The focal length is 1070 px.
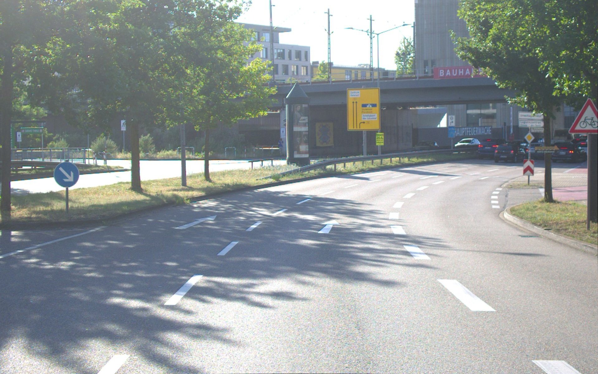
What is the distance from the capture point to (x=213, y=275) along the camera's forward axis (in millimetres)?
14356

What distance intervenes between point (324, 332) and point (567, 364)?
2.42 m

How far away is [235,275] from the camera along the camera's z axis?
1450 cm

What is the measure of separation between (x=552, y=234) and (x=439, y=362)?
51.4ft

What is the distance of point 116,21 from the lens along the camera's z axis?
24.2 m

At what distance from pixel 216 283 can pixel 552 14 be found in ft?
40.7

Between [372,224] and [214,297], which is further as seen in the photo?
[372,224]

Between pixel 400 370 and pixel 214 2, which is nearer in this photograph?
pixel 400 370

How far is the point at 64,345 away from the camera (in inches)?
351

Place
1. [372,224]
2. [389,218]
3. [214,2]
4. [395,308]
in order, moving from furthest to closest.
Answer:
[214,2], [389,218], [372,224], [395,308]

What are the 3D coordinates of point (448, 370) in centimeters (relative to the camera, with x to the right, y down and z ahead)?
(115, 141, 809)

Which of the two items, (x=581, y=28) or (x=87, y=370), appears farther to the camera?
(x=581, y=28)

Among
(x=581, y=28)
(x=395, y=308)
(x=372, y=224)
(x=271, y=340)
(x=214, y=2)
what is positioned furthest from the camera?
(x=214, y=2)

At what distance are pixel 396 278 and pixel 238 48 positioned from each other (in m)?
33.0

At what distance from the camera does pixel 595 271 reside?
52.6 ft

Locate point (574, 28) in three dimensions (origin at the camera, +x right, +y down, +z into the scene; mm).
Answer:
(6091, -3372, 23440)

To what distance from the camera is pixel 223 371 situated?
7856 millimetres

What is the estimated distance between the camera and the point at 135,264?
15.7 metres

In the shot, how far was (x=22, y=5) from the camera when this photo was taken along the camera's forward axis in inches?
910

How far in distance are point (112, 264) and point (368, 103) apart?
61.7 meters

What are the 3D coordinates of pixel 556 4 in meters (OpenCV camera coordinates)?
(6.17, -4.21, 25.38)

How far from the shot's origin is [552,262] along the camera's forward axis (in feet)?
56.8

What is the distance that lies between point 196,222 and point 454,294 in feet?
42.5
